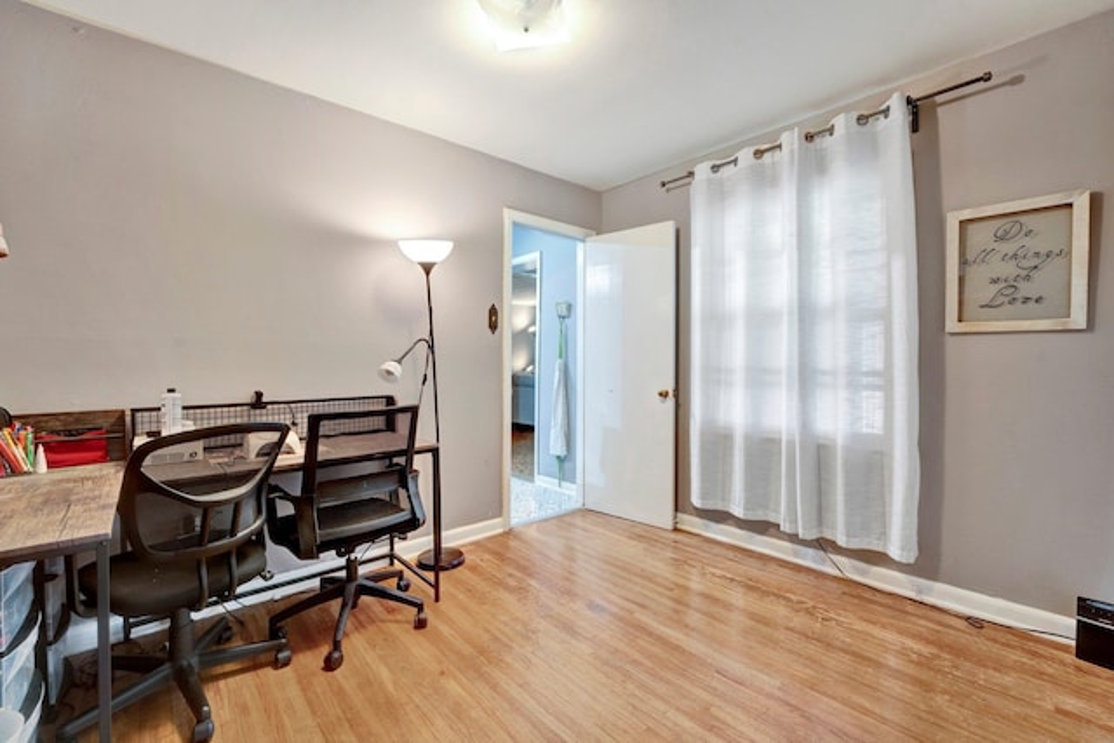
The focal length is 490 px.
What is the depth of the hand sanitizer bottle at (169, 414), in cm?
194.2
